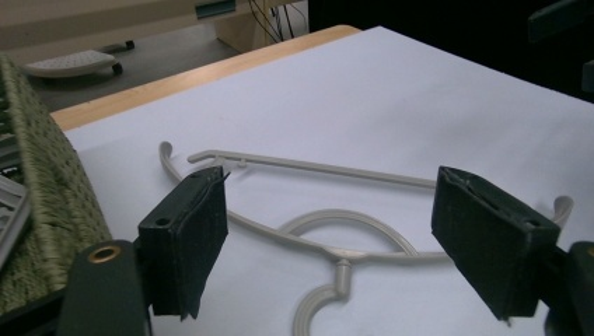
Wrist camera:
Looking at this photo, what's the depth of the surface at 248,266?
a: 0.387 m b: 0.253 m c: 0.903 m d: 0.591 m
Answer: b
Checking: how far is the surface at 468,101 from my camera right now?
a: 0.445 m b: 0.263 m c: 0.753 m
Answer: a
In this picture, how far from the camera is the surface at 426,247?
a: 0.046 m b: 0.271 m c: 0.150 m d: 0.083 m
Answer: b
Is the surface at 338,221 more than 0.1 m from where the picture was taken?
a: No b: Yes
Answer: b
